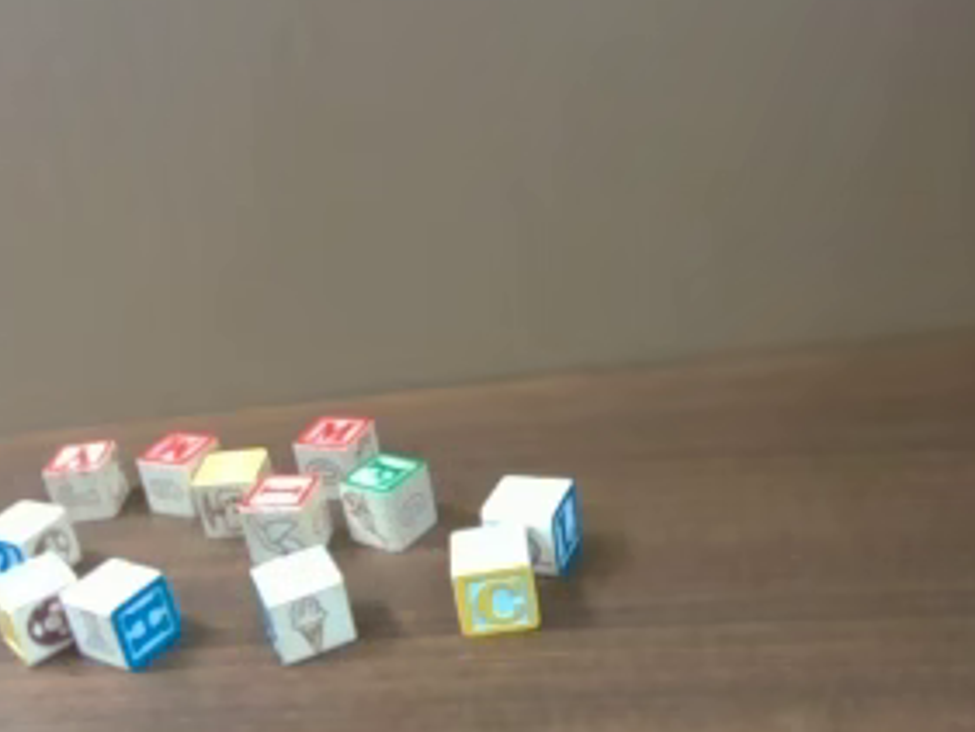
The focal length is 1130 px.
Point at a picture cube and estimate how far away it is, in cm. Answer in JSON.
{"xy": [300, 581], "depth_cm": 43.2}
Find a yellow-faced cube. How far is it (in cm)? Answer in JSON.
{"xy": [494, 574], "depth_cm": 41.9}
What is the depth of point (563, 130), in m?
0.58
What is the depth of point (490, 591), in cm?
42.2
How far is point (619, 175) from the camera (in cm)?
58.3
